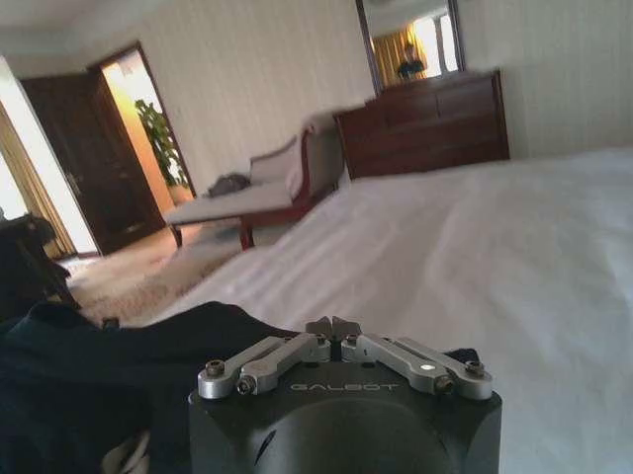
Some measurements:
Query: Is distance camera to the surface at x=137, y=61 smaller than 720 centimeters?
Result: Yes
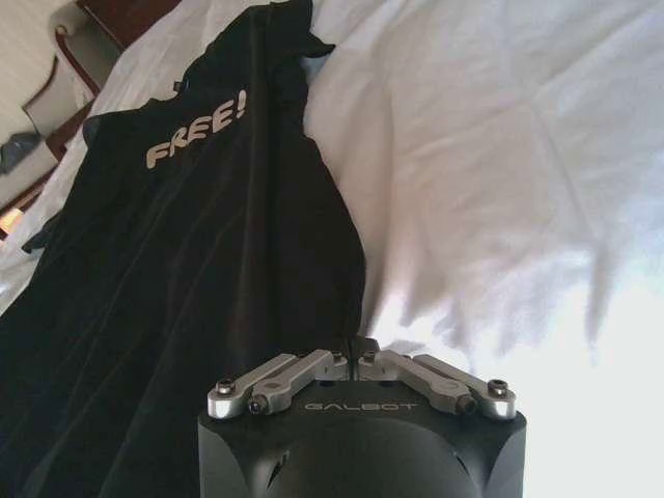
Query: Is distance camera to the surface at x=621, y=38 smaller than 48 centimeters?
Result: Yes
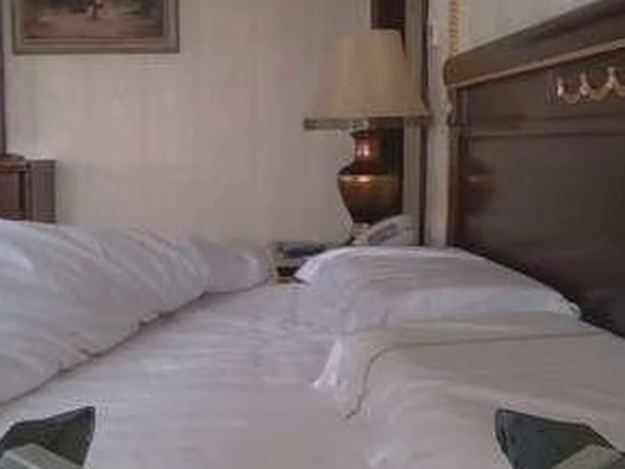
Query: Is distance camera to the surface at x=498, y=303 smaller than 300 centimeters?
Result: Yes
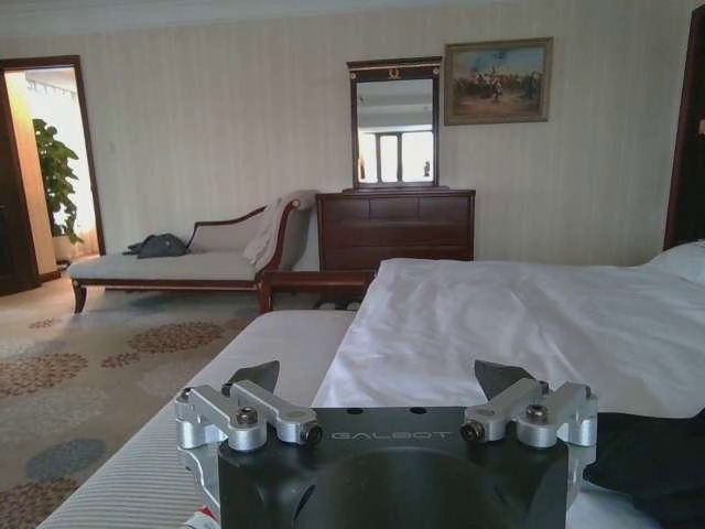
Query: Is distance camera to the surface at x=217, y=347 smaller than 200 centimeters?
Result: No
